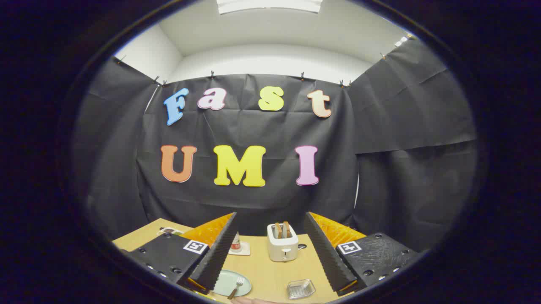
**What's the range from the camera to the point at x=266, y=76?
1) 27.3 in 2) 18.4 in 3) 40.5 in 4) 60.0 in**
3

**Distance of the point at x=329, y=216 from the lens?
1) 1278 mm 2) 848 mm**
2

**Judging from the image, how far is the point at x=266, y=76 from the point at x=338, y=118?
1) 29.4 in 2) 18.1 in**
1

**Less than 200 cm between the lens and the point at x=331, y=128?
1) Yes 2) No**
1

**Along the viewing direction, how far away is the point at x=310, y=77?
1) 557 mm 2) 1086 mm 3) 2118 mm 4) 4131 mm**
2

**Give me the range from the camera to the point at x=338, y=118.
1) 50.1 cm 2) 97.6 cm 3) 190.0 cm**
2

